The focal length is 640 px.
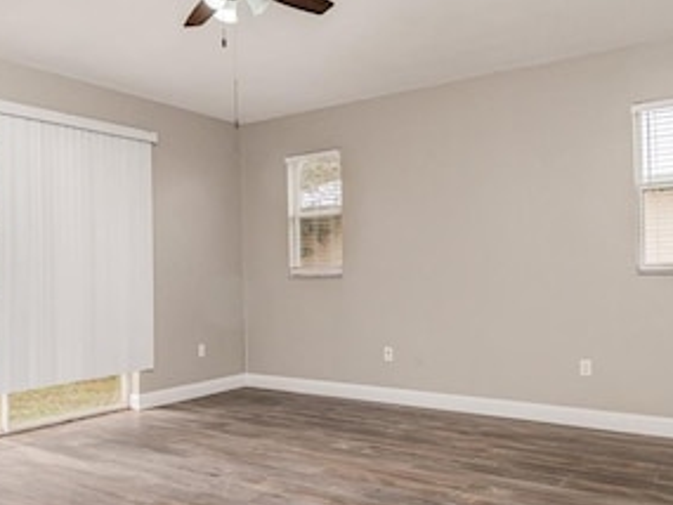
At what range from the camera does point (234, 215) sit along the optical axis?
22.4 feet

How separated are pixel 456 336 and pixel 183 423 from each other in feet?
8.02

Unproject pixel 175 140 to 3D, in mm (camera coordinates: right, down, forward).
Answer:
(-1601, -1089, 6120)

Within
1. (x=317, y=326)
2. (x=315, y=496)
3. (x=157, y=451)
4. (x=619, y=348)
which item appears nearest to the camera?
(x=315, y=496)

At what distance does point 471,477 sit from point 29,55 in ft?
13.6

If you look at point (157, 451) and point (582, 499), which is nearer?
point (582, 499)

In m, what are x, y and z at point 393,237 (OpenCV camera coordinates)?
(0.47, -0.13, 6.03)

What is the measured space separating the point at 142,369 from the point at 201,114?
2632 millimetres

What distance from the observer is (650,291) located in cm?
500

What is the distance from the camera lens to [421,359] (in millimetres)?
5853

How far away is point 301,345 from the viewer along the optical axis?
256 inches

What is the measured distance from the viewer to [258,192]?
6818 millimetres

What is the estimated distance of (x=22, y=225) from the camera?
14.9ft

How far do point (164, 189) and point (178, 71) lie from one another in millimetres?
1281

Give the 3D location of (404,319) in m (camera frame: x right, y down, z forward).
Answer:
(0.57, 0.62, 5.94)

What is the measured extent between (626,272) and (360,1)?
281cm

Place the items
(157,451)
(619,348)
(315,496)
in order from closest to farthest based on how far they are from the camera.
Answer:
(315,496) < (157,451) < (619,348)

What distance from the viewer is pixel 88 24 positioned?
3.99 metres

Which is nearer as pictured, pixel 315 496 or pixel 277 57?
pixel 315 496

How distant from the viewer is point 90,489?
11.2 feet

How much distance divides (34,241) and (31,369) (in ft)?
3.19

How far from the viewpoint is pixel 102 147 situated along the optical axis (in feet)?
17.3
